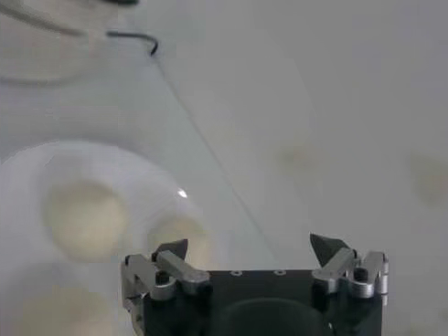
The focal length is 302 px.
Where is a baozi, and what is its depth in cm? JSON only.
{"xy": [84, 219], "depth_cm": 31.9}
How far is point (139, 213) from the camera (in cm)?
38.1
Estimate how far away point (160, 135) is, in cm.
51.7
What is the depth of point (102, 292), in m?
0.29
